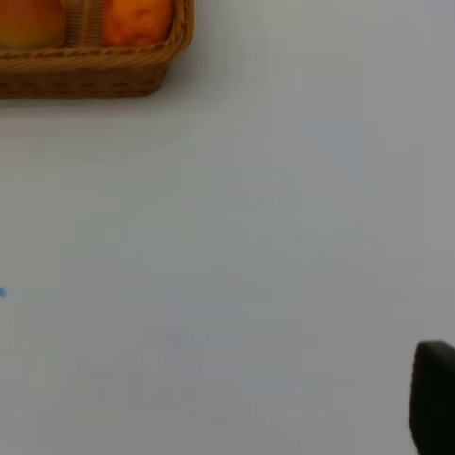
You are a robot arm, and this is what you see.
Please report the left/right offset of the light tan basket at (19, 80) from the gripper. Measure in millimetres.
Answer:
130 left
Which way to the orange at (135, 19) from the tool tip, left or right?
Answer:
left
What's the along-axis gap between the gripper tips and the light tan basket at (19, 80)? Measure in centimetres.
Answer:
36.9
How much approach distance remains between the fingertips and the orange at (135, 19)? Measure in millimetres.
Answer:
373
